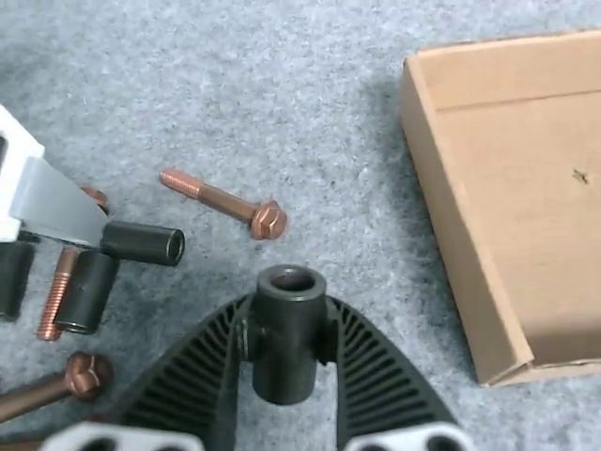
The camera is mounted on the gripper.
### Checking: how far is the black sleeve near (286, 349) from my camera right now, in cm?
11.7

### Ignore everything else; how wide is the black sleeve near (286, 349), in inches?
1.0

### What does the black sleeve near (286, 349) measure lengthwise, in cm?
4.1

